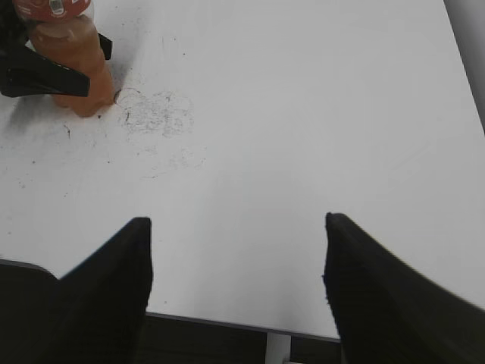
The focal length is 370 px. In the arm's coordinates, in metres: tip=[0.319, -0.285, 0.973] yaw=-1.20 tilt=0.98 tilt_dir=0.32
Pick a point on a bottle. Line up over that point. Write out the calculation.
Bottle: at (63, 33)
Where the gripper would land: (217, 335)
Offset right in the image ≈ -0.129 m
Offset up in the image ≈ 0.208 m
Image right, in the arm's axes = (cos(yaw), sin(yaw)) = (cos(-1.20), sin(-1.20)) = (0.362, -0.932)
Image up, in the arm's axes = (-sin(yaw), cos(yaw)) = (0.932, 0.362)
Move = offset right × image right + offset up × image up = -0.129 × (0.362, -0.932) + 0.208 × (0.932, 0.362) = (0.147, 0.196) m
Target = tip + move = (0.319, -0.285) + (0.147, 0.196) = (0.466, -0.089) m
Distance to move = √(0.147² + 0.196²) = 0.245 m
Lined up before moving (within 0.02 m)? 0.245 ≥ 0.02, so no
